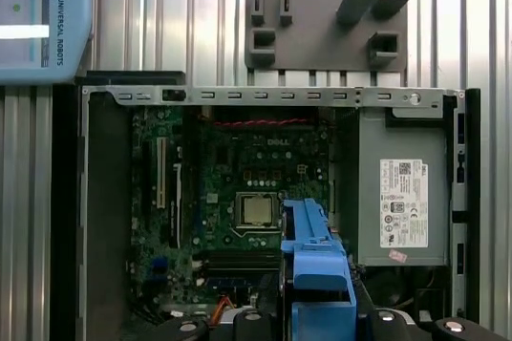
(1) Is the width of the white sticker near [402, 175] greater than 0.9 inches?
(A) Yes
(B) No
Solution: A
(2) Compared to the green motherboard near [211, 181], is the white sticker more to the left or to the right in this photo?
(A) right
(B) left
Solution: A
